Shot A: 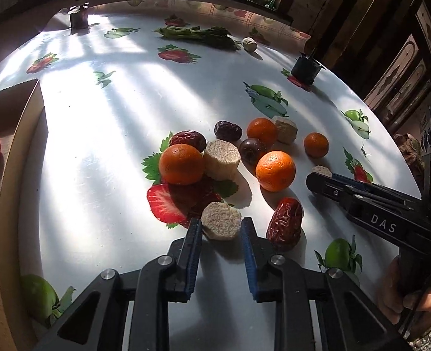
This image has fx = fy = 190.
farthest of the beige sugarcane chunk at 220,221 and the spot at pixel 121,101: The spot at pixel 121,101
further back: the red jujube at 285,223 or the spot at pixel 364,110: The spot at pixel 364,110
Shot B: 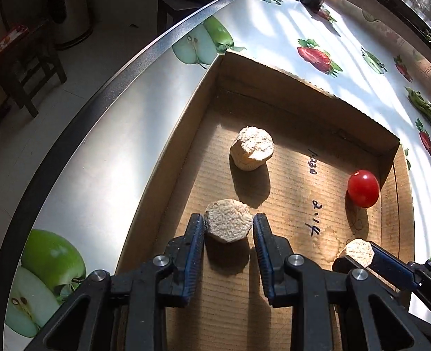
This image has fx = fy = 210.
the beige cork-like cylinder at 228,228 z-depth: 11.9cm
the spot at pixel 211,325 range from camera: 10.9cm
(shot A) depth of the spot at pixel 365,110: 35.3cm
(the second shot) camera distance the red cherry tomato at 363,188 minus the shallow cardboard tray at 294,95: -2.3cm
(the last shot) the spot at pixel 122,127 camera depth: 13.1cm
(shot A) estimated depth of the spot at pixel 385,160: 29.0cm
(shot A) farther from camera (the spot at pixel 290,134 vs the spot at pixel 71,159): The spot at pixel 290,134
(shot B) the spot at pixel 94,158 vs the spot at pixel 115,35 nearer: The spot at pixel 94,158
